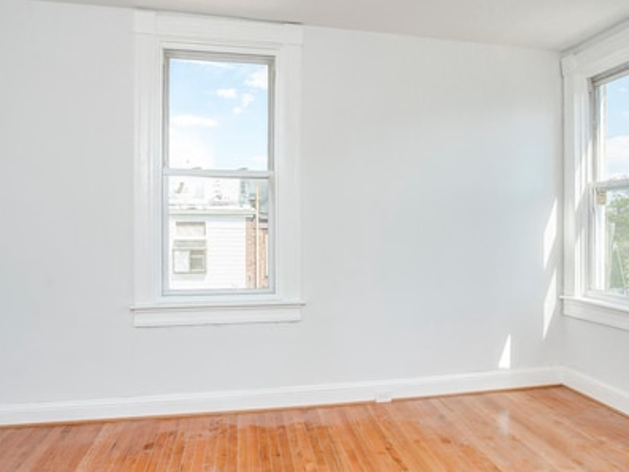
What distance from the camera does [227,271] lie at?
3462 millimetres

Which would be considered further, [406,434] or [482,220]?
[482,220]

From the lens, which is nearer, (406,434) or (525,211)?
(406,434)

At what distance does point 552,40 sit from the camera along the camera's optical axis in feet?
11.4

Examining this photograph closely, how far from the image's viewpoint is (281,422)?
126 inches

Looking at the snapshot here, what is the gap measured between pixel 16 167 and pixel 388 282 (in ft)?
8.22

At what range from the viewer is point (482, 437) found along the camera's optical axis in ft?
9.43

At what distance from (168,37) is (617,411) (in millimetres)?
3882

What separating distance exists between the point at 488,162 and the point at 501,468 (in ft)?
6.95

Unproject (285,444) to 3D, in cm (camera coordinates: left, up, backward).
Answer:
(15, -119, -288)

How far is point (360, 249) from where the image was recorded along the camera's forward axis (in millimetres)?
3477

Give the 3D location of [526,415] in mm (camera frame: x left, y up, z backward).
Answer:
(-1414, -1189, -3169)

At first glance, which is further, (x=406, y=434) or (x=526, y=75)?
(x=526, y=75)

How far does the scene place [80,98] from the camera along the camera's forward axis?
10.5 ft

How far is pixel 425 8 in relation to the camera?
301cm

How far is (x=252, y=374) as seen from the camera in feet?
11.1

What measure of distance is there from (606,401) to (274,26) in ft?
11.4

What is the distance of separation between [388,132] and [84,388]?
2.63 meters

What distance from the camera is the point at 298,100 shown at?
337 cm

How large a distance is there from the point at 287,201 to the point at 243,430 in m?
1.48

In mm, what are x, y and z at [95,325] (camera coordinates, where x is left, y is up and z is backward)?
(1367, -560, -3247)
